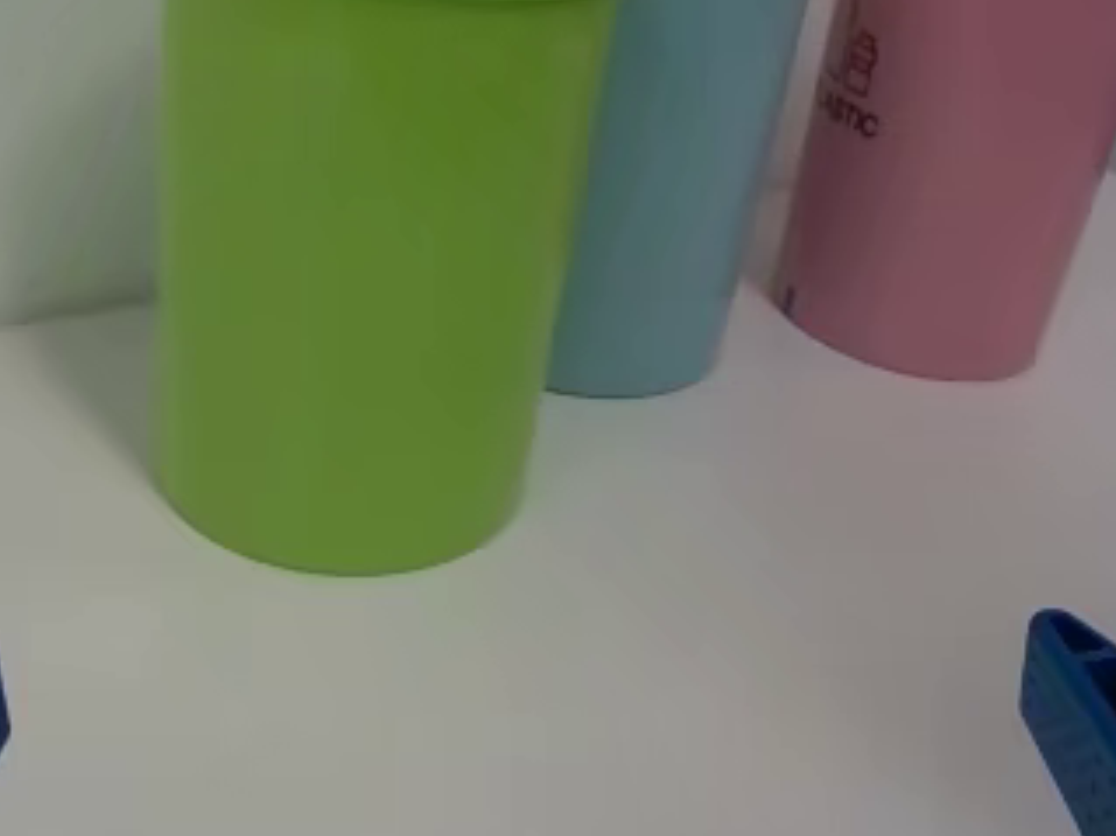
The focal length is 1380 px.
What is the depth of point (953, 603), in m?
0.505
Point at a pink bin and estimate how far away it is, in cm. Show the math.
Position in the image: (963, 131)
Opposite edges: (814, 107), (1104, 170)
Size in pixels = √((1104 − 814)² + (170 − 107)²) = 297 px
Physical size ≈ 13.7 cm
Distance from the camera = focal length × physical size ÷ size in pixels = 1380 × 13.7 ÷ 297 = 63.7 cm
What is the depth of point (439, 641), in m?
0.450
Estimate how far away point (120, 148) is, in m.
0.590
